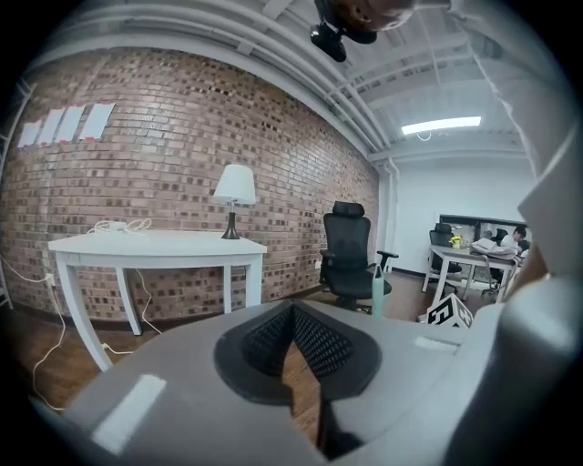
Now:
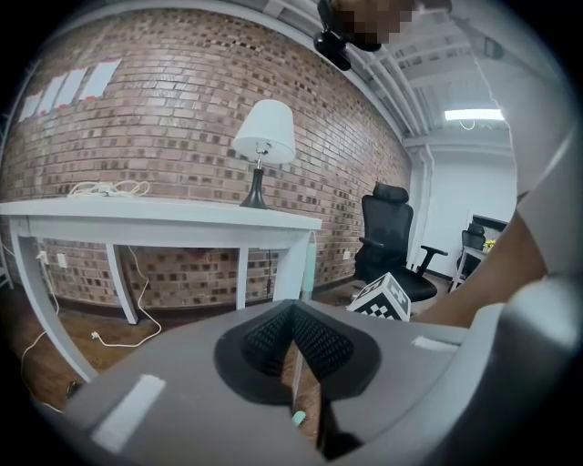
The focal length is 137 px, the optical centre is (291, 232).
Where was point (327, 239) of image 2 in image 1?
[297, 253]
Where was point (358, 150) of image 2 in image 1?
[321, 174]
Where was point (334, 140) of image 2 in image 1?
[298, 170]
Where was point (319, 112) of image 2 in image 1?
[283, 147]
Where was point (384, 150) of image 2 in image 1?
[348, 169]
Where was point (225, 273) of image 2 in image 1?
[213, 287]
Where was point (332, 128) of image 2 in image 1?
[295, 160]
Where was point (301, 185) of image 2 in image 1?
[270, 211]
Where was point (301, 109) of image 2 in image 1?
[268, 148]
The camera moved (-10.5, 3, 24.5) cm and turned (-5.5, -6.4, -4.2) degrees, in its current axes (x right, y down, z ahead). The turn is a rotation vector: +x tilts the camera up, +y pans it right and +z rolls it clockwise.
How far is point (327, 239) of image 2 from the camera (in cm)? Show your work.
Match in image 1: (297, 253)
Lens distortion: small
Corrected for the turn = (297, 253) rotated by (5.5, 6.4, 4.2) degrees = (311, 241)
Disparity in x = 311 - 327 = -16 px
Pixels from centre = 311 - 291 = 20 px
Depth = (focal length * move right - pixels from centre * move ahead) / disparity = (137 * (-10.5) - 20 * 24.5) / (-16) = (-1438.5 - 490) / (-16) = -1928.5 / (-16) = 120.5 cm
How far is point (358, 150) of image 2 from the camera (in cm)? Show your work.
Match in image 1: (321, 174)
Lens distortion: too large to triangulate
Estimated depth: about 123.1 cm
